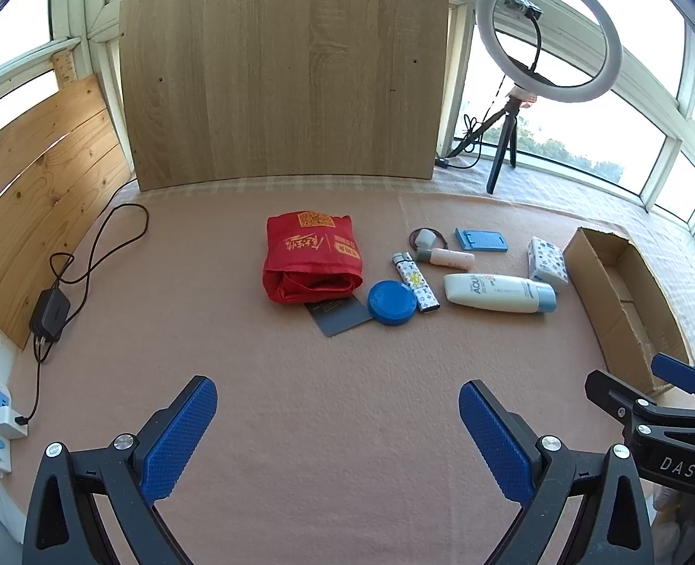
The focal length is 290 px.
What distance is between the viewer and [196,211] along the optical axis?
0.399m

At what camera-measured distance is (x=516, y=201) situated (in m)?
0.467

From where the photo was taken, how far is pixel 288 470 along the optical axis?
0.193 metres

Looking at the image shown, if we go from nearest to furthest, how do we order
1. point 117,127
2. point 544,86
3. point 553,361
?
point 553,361 < point 544,86 < point 117,127

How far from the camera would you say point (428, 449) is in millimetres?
207

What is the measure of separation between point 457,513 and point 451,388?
115mm

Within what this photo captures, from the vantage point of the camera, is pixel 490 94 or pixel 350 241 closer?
pixel 350 241

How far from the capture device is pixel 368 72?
363 mm

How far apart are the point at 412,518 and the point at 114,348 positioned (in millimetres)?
338

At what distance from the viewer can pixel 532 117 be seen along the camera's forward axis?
526 millimetres

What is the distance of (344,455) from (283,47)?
0.513 metres

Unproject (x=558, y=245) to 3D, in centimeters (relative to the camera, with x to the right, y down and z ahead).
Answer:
(35.1, -6.4, 39.2)

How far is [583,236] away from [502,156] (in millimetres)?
217

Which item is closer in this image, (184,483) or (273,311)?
(184,483)

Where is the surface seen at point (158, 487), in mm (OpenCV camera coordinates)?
(-52, 56, 53)

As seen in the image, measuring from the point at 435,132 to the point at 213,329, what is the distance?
437 millimetres

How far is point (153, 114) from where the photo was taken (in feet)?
1.178

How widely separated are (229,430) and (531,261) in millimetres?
401

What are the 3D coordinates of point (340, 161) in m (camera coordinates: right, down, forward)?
(-0.010, -0.200, 0.455)

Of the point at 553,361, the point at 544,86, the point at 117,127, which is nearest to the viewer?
the point at 553,361

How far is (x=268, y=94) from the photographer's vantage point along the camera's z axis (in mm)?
374

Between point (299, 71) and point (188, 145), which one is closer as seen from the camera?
point (299, 71)

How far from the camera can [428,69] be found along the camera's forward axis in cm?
35.7
